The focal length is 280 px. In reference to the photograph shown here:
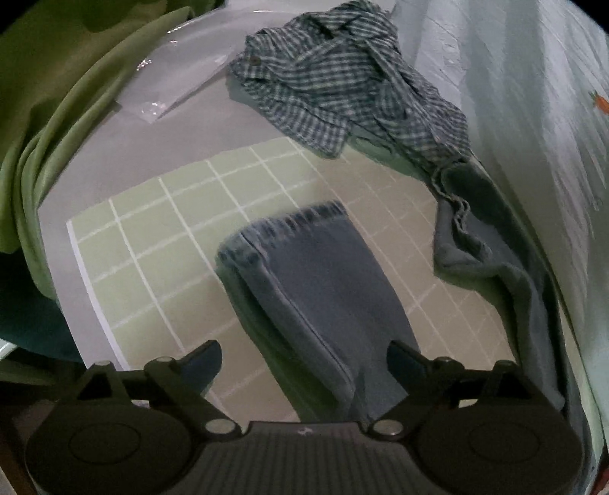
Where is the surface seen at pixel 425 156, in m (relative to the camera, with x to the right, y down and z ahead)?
(0.141, -0.139, 0.299)

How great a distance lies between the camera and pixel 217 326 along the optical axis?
0.601 feet

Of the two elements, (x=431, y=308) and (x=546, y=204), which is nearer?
(x=431, y=308)

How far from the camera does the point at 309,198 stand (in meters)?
0.256

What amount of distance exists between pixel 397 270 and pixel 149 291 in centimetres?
21.4

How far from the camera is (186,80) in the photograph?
0.254m

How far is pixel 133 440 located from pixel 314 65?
1.075 feet

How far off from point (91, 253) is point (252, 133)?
0.196 metres

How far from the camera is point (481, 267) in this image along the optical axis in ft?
0.877

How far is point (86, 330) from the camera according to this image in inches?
5.74

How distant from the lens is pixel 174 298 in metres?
0.179

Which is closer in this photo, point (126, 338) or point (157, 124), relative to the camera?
point (126, 338)

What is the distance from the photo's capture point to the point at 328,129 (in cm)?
28.8

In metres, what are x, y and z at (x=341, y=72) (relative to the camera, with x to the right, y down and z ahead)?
(0.036, -0.221, 0.254)

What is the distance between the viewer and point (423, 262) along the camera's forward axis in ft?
0.907

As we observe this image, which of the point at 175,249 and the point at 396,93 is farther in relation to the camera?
the point at 396,93

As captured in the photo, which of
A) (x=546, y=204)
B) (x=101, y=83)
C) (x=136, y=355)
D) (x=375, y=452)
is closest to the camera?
(x=375, y=452)

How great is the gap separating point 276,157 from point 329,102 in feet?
0.318

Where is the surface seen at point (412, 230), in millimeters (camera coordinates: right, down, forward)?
(113, -45, 290)

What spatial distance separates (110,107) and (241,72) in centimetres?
15.5

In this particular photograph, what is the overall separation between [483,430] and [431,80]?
61.7 cm

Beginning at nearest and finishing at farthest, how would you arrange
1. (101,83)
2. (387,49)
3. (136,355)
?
(136,355)
(101,83)
(387,49)

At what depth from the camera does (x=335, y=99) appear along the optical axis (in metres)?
0.276
